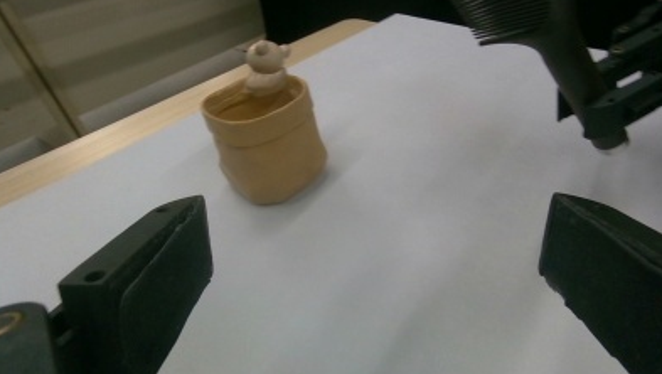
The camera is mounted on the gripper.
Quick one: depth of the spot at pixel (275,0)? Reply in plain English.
Seen from the camera, the spot at pixel (275,0) lies at a depth of 126.7 cm.
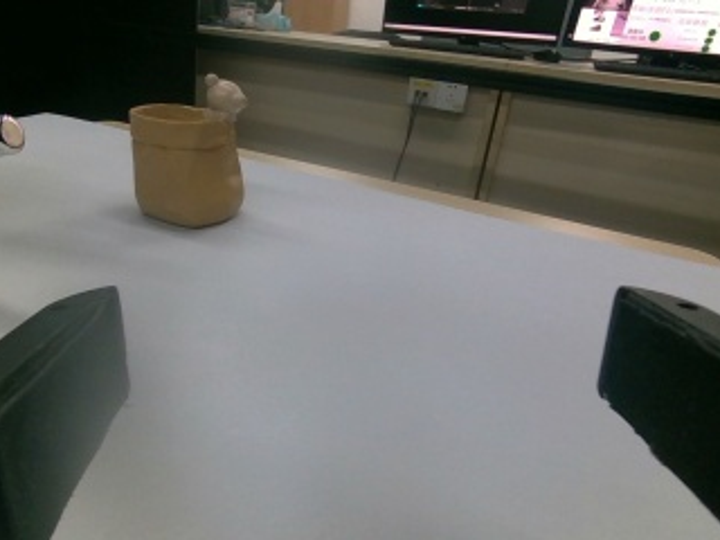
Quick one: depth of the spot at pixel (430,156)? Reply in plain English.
Seen from the camera, the spot at pixel (430,156) lies at a depth of 156.1 cm.
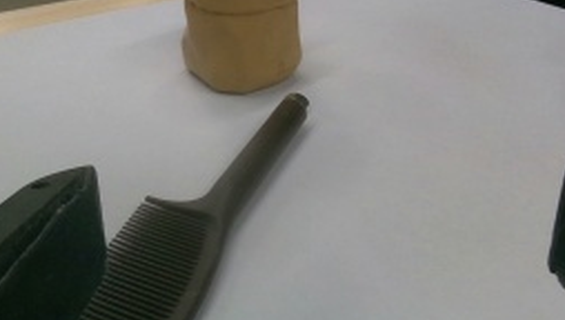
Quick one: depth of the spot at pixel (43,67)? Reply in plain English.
Seen from the camera, the spot at pixel (43,67) lies at a depth of 33.7 cm.
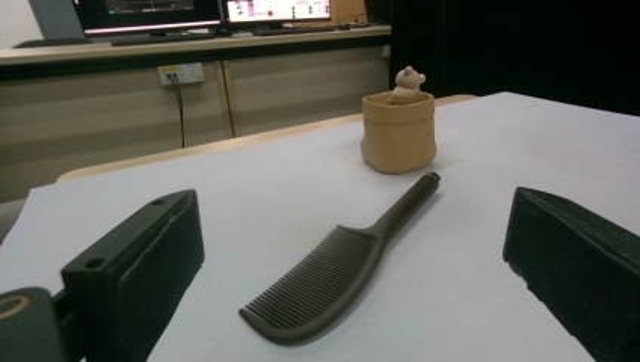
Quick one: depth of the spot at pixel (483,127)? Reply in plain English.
Seen from the camera, the spot at pixel (483,127) lies at a depth of 49.0 cm.
